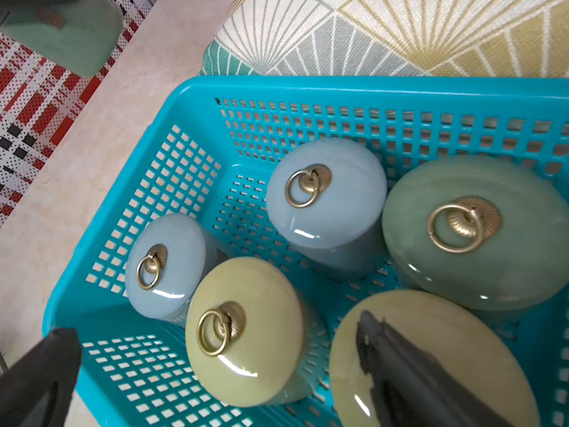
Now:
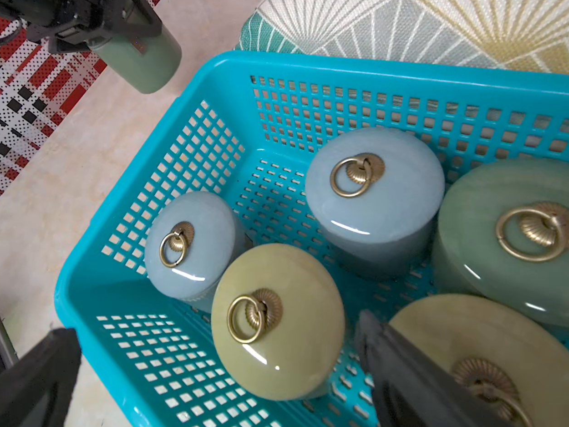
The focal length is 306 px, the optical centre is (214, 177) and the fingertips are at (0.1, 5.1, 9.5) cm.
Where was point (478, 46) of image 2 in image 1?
[404, 57]
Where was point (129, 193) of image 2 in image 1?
[108, 221]
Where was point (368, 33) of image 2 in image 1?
[311, 52]
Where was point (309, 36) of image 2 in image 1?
[262, 58]
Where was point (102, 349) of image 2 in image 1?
[87, 375]
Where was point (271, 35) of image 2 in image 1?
[229, 60]
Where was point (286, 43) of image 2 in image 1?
[242, 66]
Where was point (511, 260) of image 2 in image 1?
[442, 254]
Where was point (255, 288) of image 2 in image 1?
[221, 302]
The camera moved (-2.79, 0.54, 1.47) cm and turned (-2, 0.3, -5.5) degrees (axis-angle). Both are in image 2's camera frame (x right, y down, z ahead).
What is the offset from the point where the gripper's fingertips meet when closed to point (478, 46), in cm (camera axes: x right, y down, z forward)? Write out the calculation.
Match in image 1: (404, 57)
Lens distortion: small
Corrected for the turn = (404, 57) rotated by (2, -0.3, 5.5) degrees = (416, 64)
Disparity in x = 416 - 478 = -62 px
Pixels from centre = 416 - 214 = 202 px
Depth = (focal length × move right - pixels from centre × move ahead) / disparity = (306 × (-2.79) - 202 × 1.47) / (-62) = (-853.74 - 296.94) / (-62) = -1150.68 / (-62) = 18.6 cm
Right of the camera ≈ 16.1 cm
Down from the camera ≈ -7.4 cm
Offset = (right, down, depth) - fingertips = (16.1, -7.4, 18.6) - (0.1, 5.1, 9.5) = (16.0, -12.5, 9.1) cm
Would the fingertips close on that exact spot? no
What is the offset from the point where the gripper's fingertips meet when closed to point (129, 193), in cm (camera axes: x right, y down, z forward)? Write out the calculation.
Match in image 1: (108, 221)
Lens distortion: small
Corrected for the turn = (108, 221) rotated by (2, -0.3, 5.5) degrees = (103, 200)
Disparity in x = 103 - 129 = -26 px
Pixels from centre = 103 - 214 = -111 px
Depth = (focal length × move right - pixels from centre × move ahead) / disparity = (306 × (-2.79) - (-111) × 1.47) / (-26) = (-853.74 - (-163.17)) / (-26) = -690.57 / (-26) = 26.6 cm
Right of the camera = (x - centre x) × depth / focal length = (129 - 214) × 26.6 / 306 = -7.4 cm
Down from the camera = (y - centre y) × depth / focal length = (193 - 177) × 26.6 / 306 = 1.4 cm
Offset = (right, down, depth) - fingertips = (-7.4, 1.4, 26.6) - (0.1, 5.1, 9.5) = (-7.5, -3.7, 17.1) cm
Would the fingertips close on that exact spot? no
